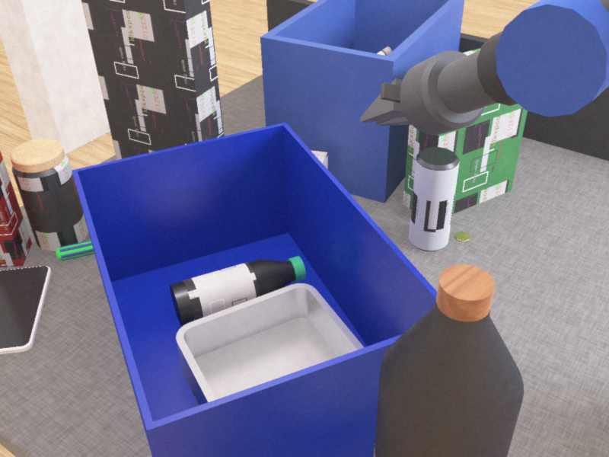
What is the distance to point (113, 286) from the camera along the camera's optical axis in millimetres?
830

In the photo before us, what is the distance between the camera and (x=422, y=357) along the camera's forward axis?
37.9 cm

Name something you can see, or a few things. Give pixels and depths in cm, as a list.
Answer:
- jar (49, 193): 83.3 cm
- can (433, 198): 82.1 cm

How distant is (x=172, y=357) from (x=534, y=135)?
71.7cm

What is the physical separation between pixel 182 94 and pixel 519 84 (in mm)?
577

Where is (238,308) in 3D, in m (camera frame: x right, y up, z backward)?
(-0.072, -0.088, -0.721)

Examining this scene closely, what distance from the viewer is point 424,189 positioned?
0.819 m

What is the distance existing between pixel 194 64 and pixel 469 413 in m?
0.654

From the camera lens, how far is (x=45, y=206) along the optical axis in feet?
2.762

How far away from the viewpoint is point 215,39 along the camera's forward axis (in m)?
3.567

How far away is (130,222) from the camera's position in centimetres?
79.9

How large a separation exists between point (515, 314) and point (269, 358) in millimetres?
297

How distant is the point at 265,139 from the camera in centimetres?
81.2

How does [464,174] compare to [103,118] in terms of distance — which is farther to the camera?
[103,118]

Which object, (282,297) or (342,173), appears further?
(342,173)

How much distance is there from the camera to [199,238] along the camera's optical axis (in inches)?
33.64

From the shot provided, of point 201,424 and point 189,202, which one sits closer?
point 201,424

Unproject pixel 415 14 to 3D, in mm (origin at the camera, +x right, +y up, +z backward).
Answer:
(184, 355, -1090)
